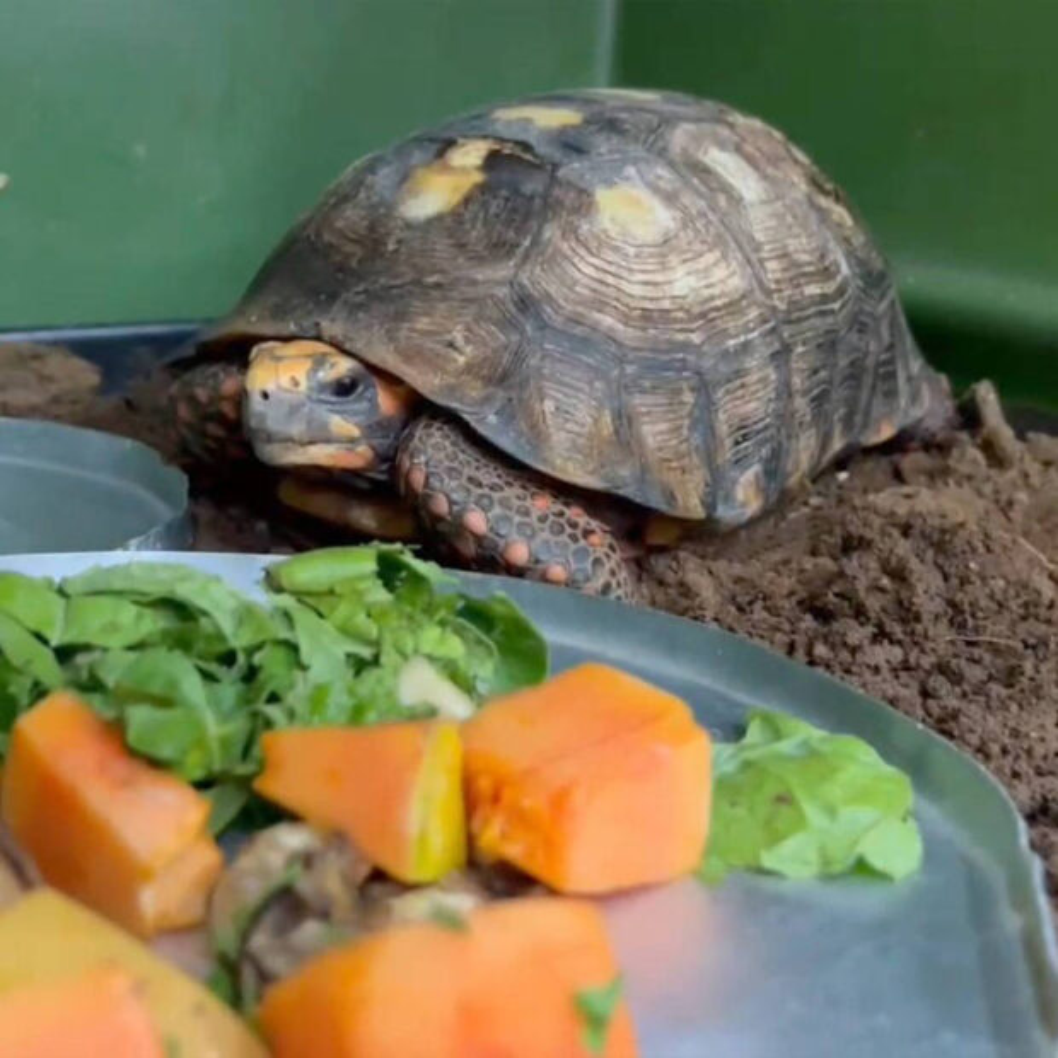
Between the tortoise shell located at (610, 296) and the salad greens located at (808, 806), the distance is 11 inches.
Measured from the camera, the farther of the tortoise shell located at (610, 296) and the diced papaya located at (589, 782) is the tortoise shell.
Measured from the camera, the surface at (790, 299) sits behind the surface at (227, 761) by 13 inches.
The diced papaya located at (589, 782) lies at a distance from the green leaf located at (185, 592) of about 5 inches.
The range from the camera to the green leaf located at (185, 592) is 23 inches.
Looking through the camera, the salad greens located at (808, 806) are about 22 inches away.
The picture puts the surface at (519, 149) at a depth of 32 inches.
